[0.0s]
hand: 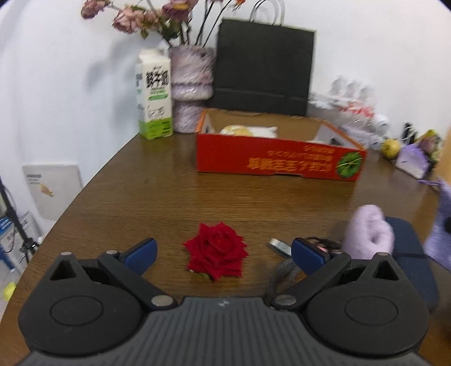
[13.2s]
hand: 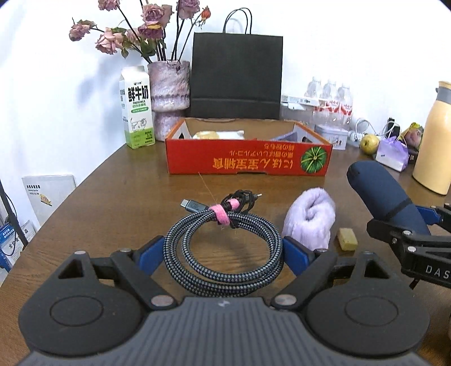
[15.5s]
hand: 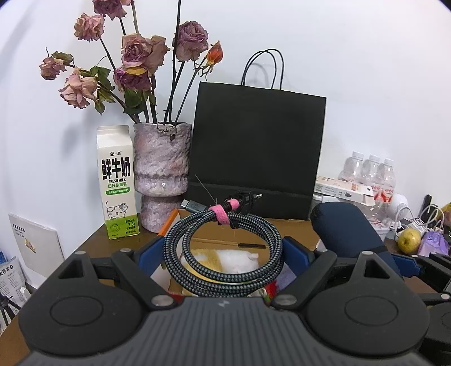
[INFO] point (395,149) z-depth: 467 mm
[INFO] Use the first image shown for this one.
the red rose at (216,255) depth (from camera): 174 mm
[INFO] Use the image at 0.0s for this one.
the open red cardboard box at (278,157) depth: 339 mm
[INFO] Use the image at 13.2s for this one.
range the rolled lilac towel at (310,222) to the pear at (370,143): 549 mm
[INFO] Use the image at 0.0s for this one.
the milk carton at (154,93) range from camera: 448 mm
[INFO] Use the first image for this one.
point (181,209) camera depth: 270 mm
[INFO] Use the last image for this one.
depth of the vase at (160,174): 390 mm
